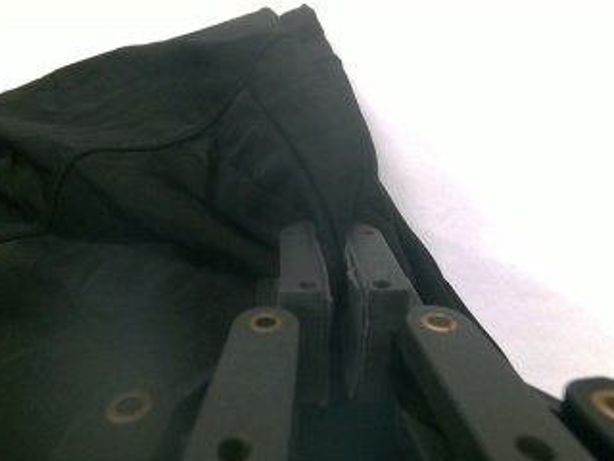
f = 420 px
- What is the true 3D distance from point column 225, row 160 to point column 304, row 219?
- Around 5.1cm
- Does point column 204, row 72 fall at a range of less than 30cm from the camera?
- Yes
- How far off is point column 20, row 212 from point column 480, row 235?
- Around 18.5cm
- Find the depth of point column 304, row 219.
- Around 12.6cm
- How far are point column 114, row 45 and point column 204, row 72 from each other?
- Around 10.1cm
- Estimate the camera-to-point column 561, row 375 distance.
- Around 11.9cm
